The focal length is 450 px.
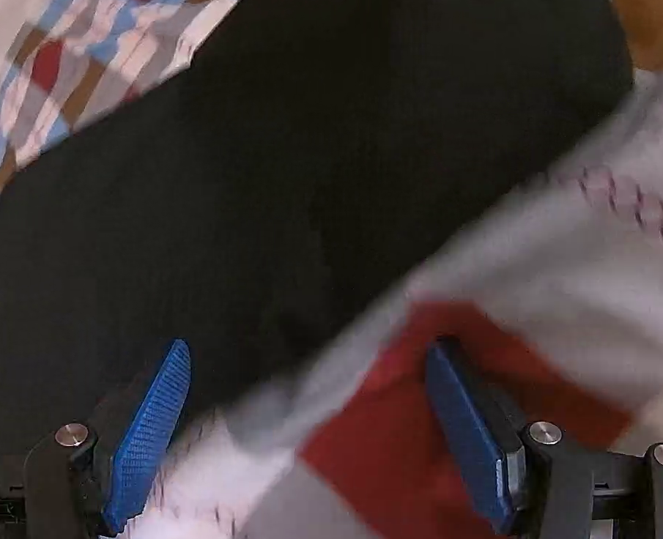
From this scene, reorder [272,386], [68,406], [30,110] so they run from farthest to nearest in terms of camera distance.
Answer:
[30,110] → [68,406] → [272,386]

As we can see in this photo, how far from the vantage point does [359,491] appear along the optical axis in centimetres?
11.4

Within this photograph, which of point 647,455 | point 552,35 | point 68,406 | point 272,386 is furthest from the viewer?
point 68,406

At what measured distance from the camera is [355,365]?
0.408 ft

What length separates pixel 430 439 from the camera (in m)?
0.109

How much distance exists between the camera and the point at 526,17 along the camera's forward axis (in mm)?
103

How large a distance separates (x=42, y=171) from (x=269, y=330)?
15.2 centimetres

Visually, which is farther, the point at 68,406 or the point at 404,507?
the point at 68,406

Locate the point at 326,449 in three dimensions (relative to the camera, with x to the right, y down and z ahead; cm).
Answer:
(-0.1, 5.2, 12.4)

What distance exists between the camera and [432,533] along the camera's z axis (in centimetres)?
9.9

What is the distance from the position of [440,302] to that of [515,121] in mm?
50

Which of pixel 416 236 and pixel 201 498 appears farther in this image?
pixel 201 498

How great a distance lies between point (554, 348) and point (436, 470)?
0.137ft

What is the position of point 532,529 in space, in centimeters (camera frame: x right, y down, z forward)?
(3.1, 4.0, 5.6)

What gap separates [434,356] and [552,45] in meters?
0.088

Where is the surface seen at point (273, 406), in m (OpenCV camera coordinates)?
(-0.018, 0.043, 0.137)

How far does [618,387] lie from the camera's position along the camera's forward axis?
0.277 ft

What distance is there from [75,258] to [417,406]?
0.472 feet

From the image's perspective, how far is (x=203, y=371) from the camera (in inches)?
5.73

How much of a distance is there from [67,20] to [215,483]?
583 millimetres

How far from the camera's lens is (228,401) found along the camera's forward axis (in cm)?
14.5

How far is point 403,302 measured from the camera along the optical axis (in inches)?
4.69

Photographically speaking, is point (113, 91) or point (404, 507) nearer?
point (404, 507)
